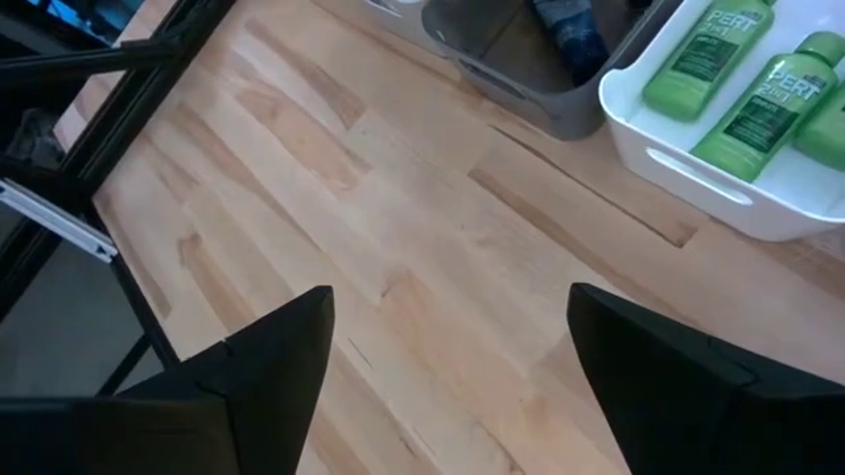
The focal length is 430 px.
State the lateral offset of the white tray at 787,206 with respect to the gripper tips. Right by 15.6cm
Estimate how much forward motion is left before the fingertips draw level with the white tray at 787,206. 9.0cm
